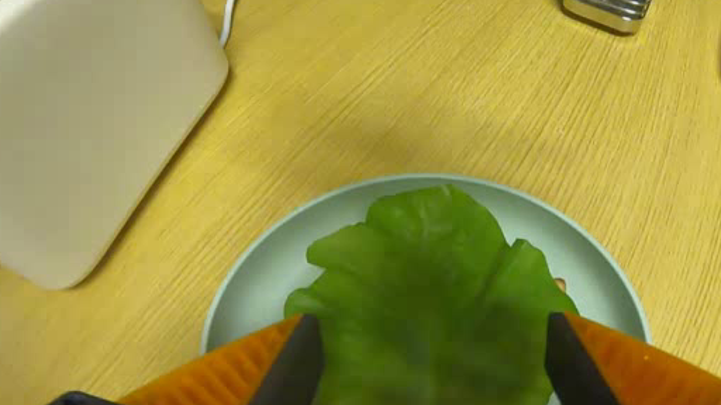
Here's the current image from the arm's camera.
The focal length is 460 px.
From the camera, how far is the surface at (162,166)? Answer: 11 inches
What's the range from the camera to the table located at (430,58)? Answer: 13 inches
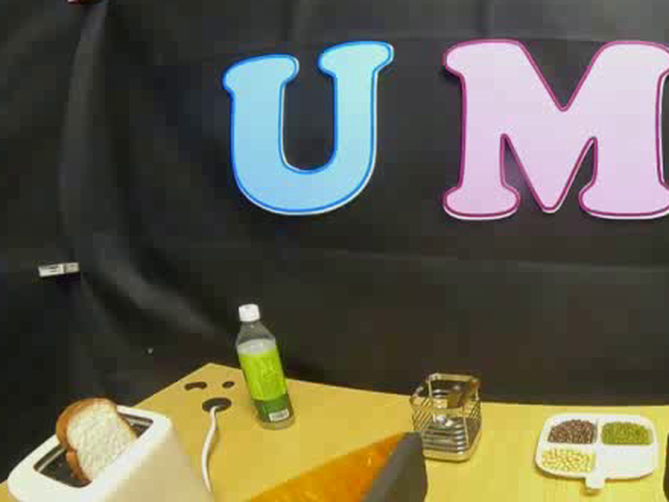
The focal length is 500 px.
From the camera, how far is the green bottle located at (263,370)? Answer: 29 inches
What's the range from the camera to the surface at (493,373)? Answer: 31 inches
